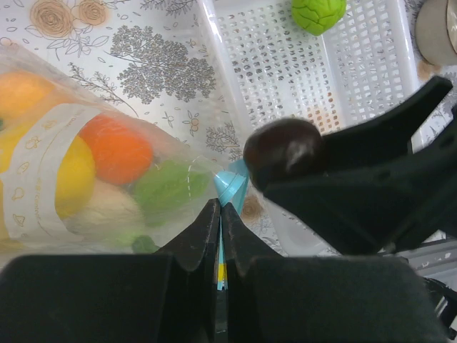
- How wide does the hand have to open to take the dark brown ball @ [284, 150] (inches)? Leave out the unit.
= 2.3
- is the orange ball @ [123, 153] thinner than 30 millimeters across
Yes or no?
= No.
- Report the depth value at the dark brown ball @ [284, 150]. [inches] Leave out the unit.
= 7.6
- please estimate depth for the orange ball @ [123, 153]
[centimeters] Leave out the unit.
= 26.3
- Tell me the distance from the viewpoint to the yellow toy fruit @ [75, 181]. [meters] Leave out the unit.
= 0.243
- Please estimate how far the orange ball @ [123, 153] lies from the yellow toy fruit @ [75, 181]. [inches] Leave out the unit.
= 1.9
